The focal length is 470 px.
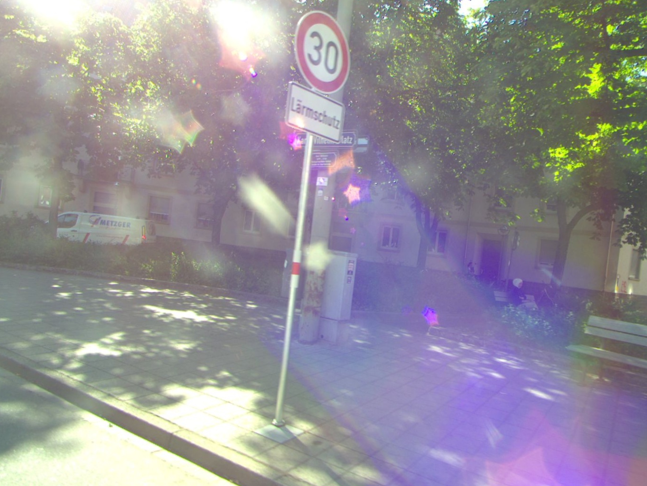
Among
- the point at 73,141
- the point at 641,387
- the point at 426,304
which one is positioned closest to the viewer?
the point at 641,387

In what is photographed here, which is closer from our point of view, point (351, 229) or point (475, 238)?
point (475, 238)

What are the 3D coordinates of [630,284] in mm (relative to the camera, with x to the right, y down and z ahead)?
(16747, 2142, 23850)

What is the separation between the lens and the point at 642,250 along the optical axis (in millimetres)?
21002

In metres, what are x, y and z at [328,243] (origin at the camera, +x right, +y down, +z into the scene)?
(0.09, 0.01, 6.85)

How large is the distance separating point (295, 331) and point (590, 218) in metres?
17.5

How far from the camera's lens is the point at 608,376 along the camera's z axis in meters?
6.12

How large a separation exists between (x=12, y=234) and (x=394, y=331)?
12.7m

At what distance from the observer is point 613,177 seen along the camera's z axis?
8.49 metres

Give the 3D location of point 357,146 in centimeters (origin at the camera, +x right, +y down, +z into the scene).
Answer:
(49, -129, 654)

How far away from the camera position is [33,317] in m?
7.17

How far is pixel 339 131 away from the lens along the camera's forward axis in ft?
13.0

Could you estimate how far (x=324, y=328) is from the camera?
6.95 metres

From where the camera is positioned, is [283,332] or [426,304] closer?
[283,332]

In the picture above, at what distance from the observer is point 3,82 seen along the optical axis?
14990mm

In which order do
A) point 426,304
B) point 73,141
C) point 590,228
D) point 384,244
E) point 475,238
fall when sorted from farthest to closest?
point 384,244, point 475,238, point 590,228, point 73,141, point 426,304

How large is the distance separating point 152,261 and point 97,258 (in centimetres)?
128

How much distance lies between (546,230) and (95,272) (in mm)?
22647

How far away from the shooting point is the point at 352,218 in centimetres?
3055

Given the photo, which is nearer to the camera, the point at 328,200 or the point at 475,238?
the point at 328,200

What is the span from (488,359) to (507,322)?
1.25 m

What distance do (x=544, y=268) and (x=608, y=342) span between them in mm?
21226

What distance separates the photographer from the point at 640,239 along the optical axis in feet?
79.2
